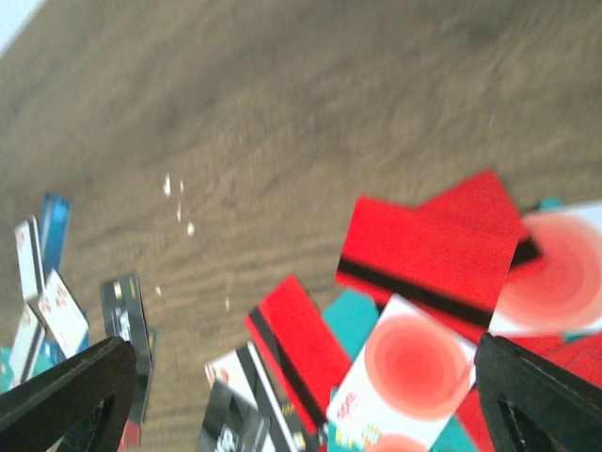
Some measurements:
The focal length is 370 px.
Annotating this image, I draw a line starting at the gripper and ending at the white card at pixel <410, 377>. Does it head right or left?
right

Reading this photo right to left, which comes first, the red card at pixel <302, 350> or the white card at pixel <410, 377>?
the white card

